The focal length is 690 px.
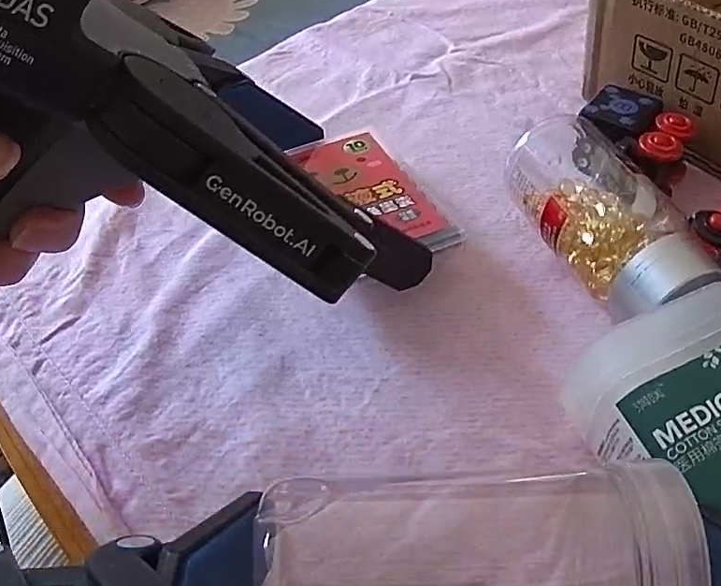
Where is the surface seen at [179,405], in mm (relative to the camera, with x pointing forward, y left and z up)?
(244, 66, -39)

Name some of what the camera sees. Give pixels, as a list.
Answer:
- empty clear jar (483, 575)

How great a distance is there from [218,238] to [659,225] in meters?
0.18

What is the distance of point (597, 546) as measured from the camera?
0.11m

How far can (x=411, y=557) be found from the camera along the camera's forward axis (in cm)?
11.6

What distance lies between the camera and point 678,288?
8.00 inches

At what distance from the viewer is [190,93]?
7.13 inches

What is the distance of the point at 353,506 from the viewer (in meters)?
0.12

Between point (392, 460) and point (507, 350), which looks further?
point (507, 350)

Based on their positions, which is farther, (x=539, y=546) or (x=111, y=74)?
(x=111, y=74)

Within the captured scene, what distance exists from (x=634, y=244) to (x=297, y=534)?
155 millimetres

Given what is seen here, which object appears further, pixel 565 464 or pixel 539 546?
pixel 565 464

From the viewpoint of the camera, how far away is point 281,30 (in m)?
0.60

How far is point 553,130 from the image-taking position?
0.28 metres

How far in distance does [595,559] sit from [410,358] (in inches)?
5.50

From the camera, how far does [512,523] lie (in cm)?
11.6

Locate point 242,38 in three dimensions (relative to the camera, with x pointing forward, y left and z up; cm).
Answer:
(59.4, 11.1, 22.7)

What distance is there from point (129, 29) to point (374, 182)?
4.88 inches
